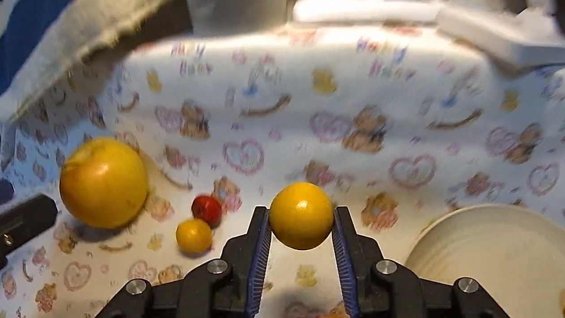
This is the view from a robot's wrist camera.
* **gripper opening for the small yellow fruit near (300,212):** 2.7 cm.
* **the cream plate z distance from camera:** 16.2 cm.
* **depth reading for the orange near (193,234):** 18.5 cm.
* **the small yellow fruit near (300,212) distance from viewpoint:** 10.8 cm.
